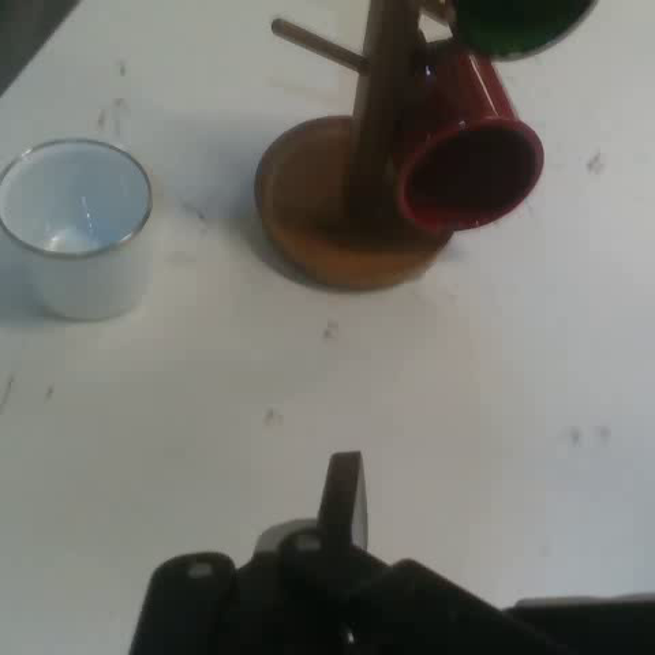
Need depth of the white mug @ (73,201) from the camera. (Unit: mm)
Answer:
about 530 mm
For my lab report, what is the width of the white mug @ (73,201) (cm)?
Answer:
about 7.8 cm
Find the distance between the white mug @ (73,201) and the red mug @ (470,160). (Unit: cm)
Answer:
about 26.7 cm
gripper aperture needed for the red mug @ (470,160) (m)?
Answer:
about 0.094 m
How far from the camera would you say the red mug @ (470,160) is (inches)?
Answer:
about 23.0 in
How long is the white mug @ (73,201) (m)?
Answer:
about 0.110 m
